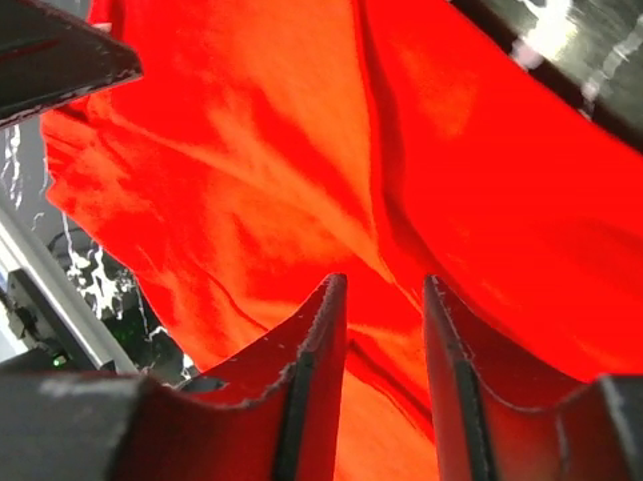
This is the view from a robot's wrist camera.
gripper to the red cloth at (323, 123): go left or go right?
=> left
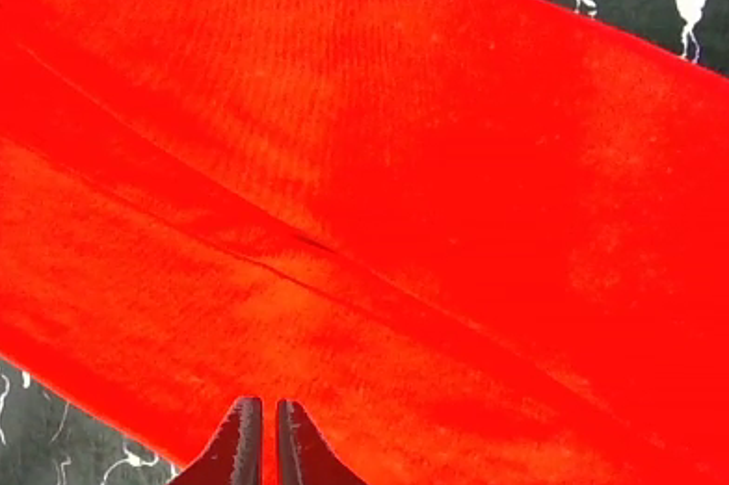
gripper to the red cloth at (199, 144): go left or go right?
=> left
